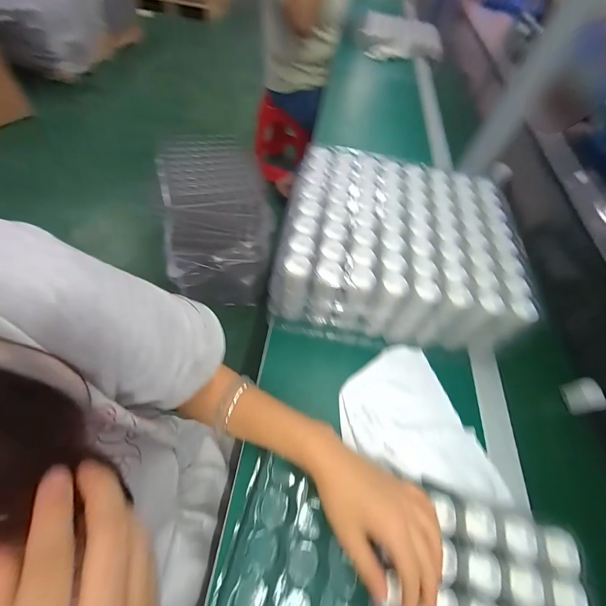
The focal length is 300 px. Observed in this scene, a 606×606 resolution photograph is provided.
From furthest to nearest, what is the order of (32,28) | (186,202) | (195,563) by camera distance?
(32,28) → (186,202) → (195,563)

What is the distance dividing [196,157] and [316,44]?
66.2cm

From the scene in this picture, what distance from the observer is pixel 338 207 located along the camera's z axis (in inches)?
17.20

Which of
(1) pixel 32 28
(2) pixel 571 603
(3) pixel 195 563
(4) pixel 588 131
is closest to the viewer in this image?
(2) pixel 571 603

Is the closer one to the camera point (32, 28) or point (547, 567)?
point (547, 567)

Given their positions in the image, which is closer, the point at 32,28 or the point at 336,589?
the point at 336,589

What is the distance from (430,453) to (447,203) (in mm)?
358

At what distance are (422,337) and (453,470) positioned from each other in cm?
16.4

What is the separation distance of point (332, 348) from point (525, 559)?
293 mm

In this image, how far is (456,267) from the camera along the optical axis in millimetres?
397

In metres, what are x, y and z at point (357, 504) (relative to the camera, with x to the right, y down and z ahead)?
(0.049, 0.178, 0.266)

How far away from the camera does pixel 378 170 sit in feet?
1.653

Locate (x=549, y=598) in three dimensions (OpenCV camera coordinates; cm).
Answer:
(22.8, 27.3, 27.9)

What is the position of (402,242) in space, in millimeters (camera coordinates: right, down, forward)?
(135, -82, 411)

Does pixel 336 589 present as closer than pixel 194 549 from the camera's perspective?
Yes

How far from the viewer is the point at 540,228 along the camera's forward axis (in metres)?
1.313

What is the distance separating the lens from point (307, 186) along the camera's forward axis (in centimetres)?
45.6

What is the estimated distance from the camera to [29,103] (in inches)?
76.20

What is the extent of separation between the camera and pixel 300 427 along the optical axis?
0.297 meters

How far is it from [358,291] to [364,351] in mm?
111

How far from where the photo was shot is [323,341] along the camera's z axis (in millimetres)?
446

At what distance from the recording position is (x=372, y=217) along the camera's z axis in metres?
0.432

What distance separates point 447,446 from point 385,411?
0.266ft
